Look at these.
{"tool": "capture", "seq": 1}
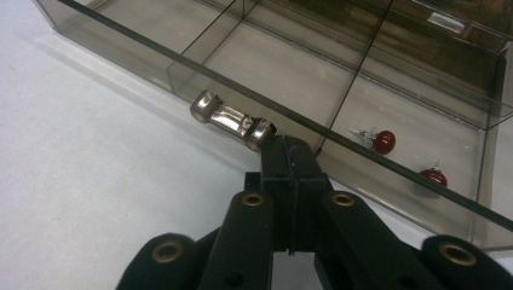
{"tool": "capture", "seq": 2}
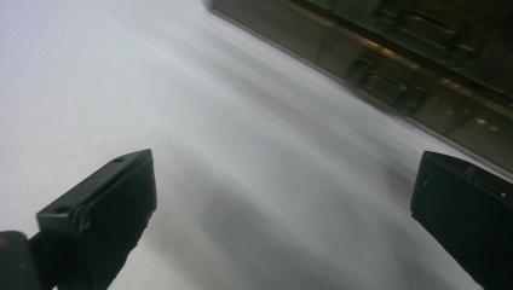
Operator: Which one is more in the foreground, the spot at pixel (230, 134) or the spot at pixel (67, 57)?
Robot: the spot at pixel (230, 134)
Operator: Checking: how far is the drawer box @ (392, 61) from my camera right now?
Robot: about 11.1 centimeters
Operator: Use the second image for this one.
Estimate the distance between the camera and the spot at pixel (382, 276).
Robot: about 10.7 centimeters
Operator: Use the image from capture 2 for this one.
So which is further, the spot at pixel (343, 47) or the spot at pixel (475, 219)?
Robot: the spot at pixel (343, 47)
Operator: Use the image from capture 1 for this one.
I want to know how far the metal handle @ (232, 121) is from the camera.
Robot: about 9.4 centimeters
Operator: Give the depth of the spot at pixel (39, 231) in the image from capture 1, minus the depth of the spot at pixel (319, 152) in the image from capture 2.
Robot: -3.3 centimeters
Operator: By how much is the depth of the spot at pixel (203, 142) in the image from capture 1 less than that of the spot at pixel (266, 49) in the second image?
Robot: 3.5 centimeters
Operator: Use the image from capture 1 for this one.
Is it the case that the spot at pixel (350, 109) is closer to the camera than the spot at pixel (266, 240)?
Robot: no
